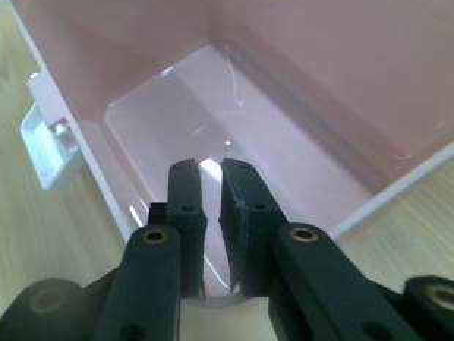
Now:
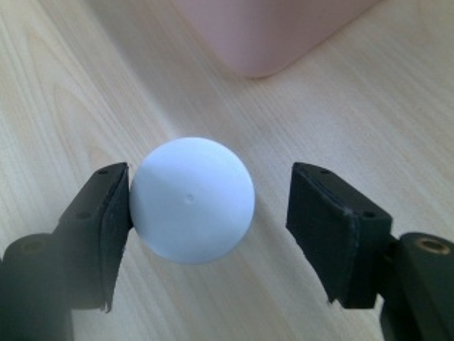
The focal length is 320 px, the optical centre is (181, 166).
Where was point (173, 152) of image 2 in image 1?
out of view
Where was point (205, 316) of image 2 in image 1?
out of view
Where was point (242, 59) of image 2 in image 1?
[220, 288]
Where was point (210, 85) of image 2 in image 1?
[194, 307]
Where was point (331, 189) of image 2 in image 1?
on the gripper
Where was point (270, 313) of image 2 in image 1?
out of view
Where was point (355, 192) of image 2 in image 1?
on the gripper
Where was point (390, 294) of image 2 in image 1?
on the gripper
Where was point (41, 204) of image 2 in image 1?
out of view
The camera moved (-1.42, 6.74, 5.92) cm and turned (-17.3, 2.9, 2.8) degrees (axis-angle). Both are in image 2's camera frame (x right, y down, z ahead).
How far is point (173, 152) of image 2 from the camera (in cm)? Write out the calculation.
Match in image 1: out of view, so can't triangulate
Depth by eye: about 9.1 cm
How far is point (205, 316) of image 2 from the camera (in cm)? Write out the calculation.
Match in image 1: out of view, so can't triangulate
Depth by eye: about 14.8 cm
